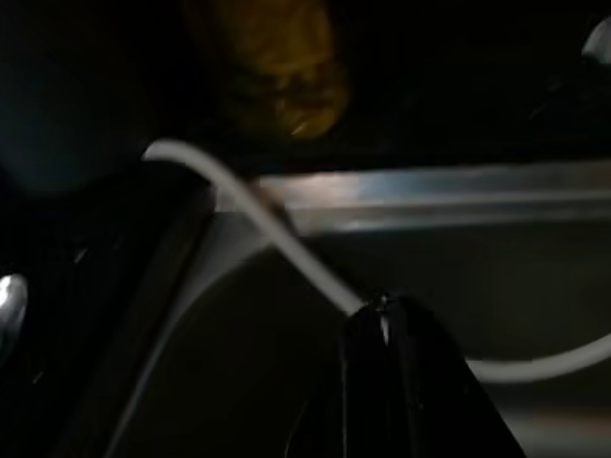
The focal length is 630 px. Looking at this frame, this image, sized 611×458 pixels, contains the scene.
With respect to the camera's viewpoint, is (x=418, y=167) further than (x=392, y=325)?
Yes

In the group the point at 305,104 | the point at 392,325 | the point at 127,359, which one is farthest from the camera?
the point at 305,104

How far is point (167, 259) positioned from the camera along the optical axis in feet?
1.128

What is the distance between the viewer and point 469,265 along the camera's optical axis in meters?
0.330

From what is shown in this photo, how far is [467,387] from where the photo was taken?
8.3 cm

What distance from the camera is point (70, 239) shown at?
35.1cm

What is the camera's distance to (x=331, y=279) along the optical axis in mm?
341

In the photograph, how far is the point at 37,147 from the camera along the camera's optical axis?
1.173ft

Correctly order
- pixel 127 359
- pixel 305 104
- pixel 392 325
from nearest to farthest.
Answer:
pixel 392 325 → pixel 127 359 → pixel 305 104

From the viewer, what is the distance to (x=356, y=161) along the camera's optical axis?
1.113 feet

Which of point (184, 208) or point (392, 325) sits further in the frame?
point (184, 208)

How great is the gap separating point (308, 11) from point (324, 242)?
123mm

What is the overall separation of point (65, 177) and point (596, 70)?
30.3 centimetres

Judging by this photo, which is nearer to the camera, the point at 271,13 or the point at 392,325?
the point at 392,325

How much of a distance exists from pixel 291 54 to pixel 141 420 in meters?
0.203

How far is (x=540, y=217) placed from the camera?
0.307 m

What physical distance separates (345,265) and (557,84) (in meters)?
0.150

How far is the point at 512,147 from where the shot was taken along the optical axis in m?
0.310

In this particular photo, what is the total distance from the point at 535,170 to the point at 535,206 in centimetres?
1.8

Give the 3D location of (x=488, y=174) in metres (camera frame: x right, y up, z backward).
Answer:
(0.093, 0.028, -0.311)

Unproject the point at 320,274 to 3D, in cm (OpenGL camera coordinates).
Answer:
(0.9, -2.5, -34.0)

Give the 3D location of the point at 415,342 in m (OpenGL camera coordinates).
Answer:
(0.016, -0.016, -0.089)

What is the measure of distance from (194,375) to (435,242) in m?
0.147
